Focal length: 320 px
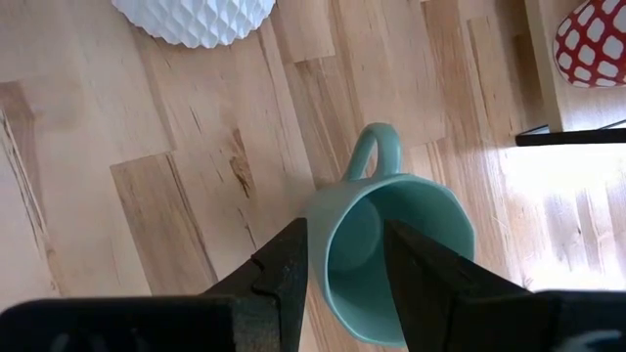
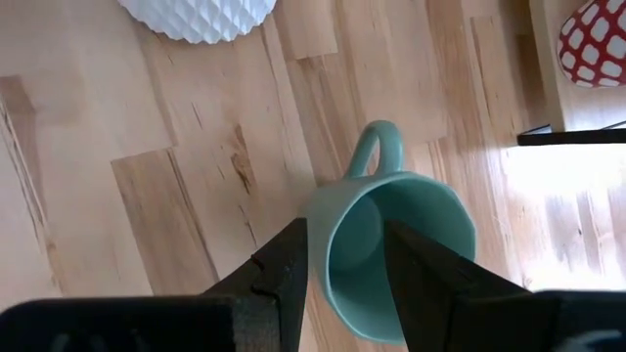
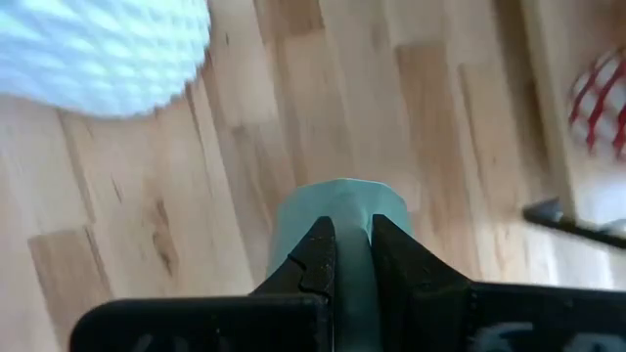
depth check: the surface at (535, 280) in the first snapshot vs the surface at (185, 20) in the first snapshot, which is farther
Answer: surface at (535, 280) in the first snapshot
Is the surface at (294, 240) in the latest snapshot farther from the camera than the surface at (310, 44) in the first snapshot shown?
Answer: No
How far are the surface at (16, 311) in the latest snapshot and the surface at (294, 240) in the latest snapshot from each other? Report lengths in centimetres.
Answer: 20.8
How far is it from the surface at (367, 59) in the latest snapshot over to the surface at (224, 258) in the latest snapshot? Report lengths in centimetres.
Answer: 17.0
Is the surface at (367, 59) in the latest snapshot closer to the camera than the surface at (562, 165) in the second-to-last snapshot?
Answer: Yes
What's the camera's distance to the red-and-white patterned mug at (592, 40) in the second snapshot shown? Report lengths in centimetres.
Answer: 22.5
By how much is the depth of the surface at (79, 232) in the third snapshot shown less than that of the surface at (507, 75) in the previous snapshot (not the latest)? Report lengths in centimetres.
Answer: 9.2
